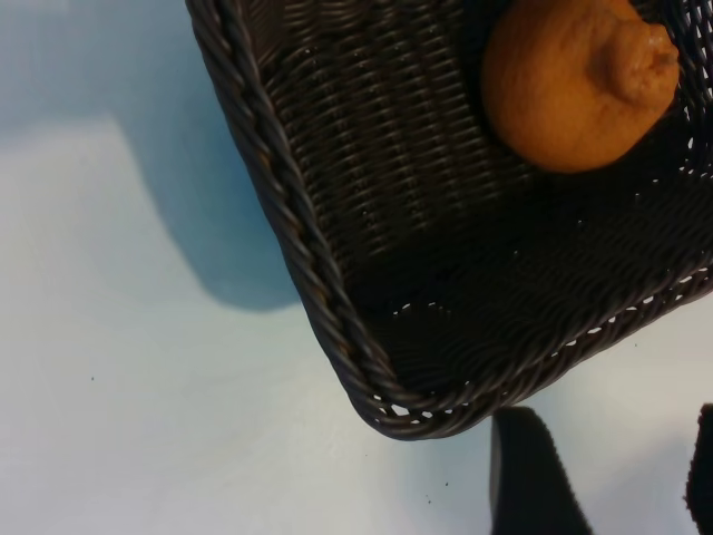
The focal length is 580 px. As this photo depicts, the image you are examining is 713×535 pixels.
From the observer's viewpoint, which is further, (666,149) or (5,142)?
(666,149)

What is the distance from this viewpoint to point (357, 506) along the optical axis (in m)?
0.23

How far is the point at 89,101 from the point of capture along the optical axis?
17.5cm

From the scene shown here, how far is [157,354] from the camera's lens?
0.19 meters

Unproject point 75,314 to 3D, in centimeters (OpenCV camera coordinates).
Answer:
(-9.0, 1.9, 18.1)

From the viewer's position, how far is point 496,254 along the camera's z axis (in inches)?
8.91

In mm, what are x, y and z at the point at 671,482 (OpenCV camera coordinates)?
(154, 115, 291)

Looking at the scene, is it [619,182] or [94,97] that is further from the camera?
[619,182]

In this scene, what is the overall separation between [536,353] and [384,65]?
0.11m

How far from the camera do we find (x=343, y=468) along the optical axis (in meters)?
0.23

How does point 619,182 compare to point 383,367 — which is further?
point 619,182

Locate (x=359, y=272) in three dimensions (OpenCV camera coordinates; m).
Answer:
(-0.002, 0.007, 0.211)

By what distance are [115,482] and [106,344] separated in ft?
0.15

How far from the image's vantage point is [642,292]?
0.618ft

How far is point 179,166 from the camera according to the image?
187 millimetres

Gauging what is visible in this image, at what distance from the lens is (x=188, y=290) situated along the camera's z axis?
0.19 metres

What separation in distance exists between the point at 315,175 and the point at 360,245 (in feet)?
0.10

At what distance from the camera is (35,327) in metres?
0.18

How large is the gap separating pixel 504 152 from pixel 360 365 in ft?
0.37

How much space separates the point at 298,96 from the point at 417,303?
3.39 inches

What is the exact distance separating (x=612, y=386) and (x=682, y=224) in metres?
0.09
